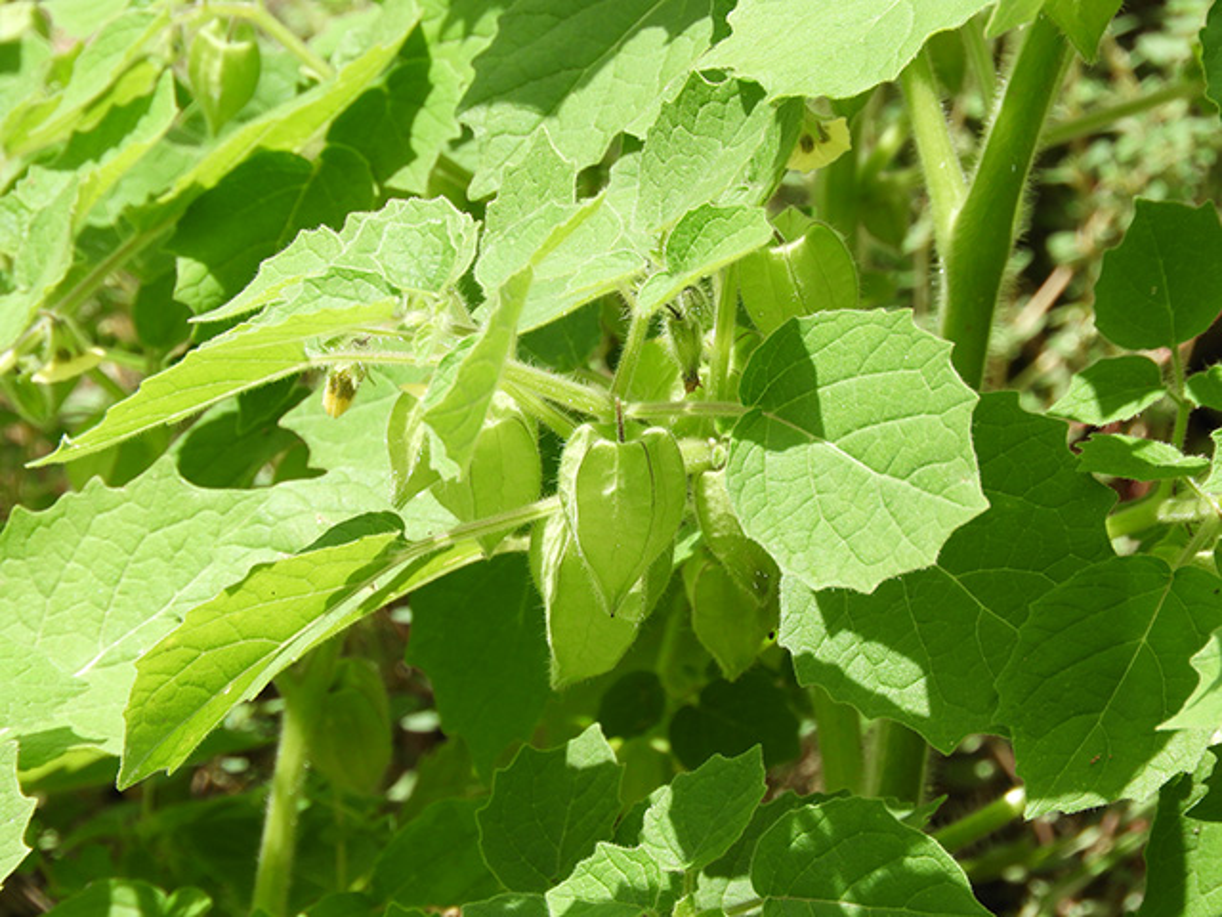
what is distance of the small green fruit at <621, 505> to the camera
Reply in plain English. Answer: 32.8 cm or so.
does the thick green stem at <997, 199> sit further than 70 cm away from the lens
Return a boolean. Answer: false
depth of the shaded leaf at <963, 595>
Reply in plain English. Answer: 37.0 cm.
